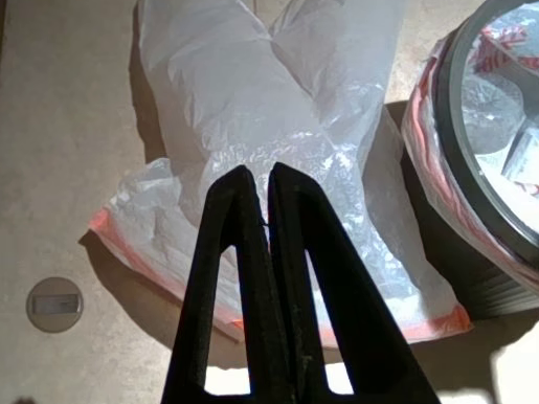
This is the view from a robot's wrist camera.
Question: Horizontal position check: is the trash bag at (268,93) right or left of the small round floor plate at (54,306) in the image?
Answer: right

Question: Tell me if the trash bag at (268,93) is up or down from the small round floor plate at (54,306) in this photo.
Answer: up

Question: With the gripper camera view in mind, would the small round floor plate at (54,306) be wider than 2.5 centimeters? (yes/no)
Answer: Yes.

